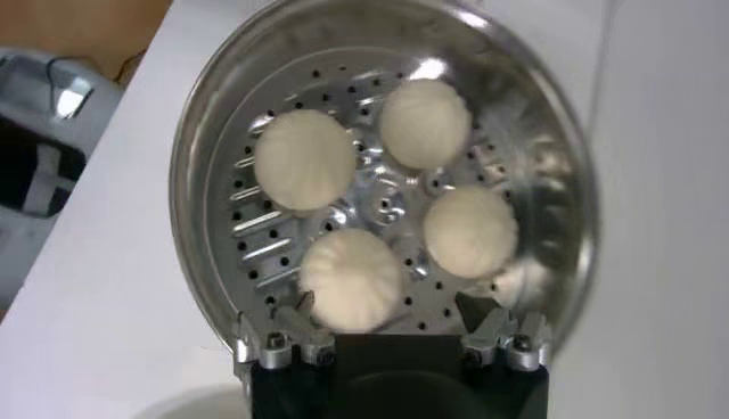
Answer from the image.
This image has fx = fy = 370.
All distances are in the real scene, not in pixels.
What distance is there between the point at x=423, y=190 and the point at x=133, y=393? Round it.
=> 14 inches
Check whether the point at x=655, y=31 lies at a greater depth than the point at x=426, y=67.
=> yes
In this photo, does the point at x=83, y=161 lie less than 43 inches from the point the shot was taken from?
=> yes
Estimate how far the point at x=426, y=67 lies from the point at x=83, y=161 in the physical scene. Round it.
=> 34 inches
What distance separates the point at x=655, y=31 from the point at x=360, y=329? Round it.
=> 23 inches
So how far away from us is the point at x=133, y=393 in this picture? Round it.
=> 15 inches
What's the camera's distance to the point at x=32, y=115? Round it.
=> 34 inches
